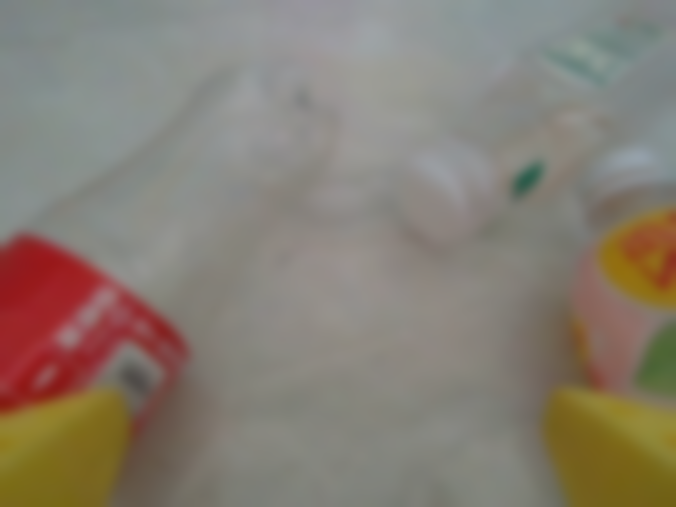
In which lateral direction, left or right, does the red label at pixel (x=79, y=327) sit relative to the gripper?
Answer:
Looks like left.
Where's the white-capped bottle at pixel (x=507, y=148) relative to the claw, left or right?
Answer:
Right, I think.
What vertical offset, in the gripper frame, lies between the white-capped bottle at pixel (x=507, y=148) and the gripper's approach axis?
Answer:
Should be 0.038 m up.
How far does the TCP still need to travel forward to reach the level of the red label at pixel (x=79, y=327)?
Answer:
0.011 m or so.
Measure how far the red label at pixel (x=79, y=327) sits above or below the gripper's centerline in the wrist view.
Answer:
That's 0.015 m up, gripper frame.
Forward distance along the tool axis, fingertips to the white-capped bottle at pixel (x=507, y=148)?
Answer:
About 0.099 m along the axis.
